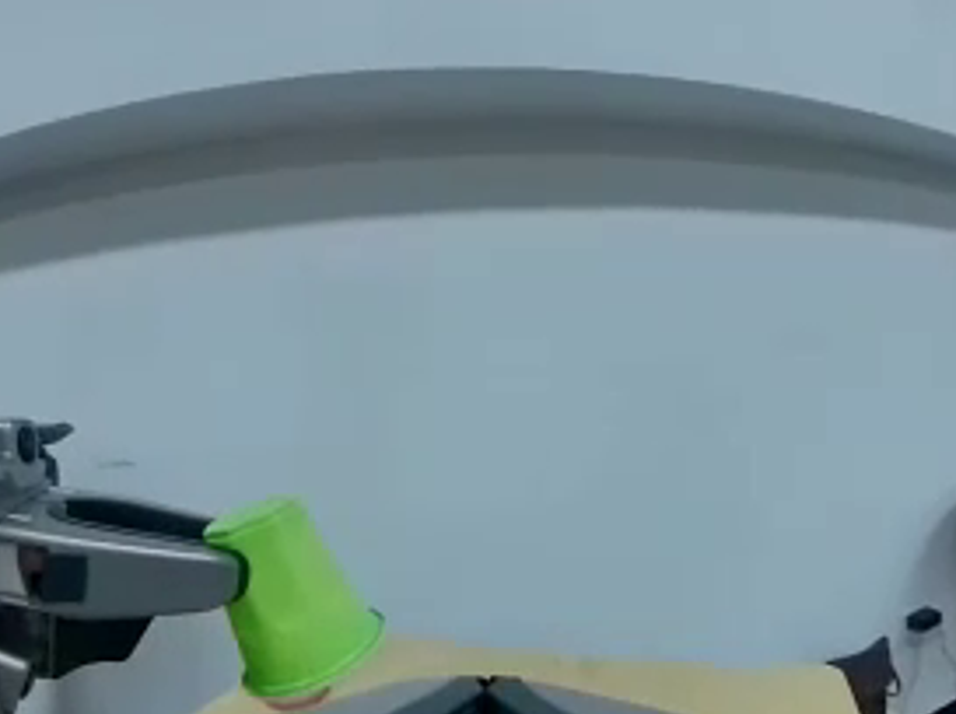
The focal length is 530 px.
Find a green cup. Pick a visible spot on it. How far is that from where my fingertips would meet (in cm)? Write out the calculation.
Where the fingertips would meet: at (463, 671), depth ≈ 10.7 cm
Green cup: at (288, 600), depth ≈ 21.0 cm
Ahead = object depth - fingertip depth = 21.0 - 10.7 = 10.3 cm
Right of the fingertips ≈ -8.1 cm
Down from the fingertips ≈ 2.2 cm
Distance = √(ahead² + right² + down²) = √(10.3² + (-8.1)² + 2.2²) = 13.3 cm
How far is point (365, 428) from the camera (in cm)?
79.3
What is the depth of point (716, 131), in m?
0.875
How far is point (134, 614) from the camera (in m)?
0.173
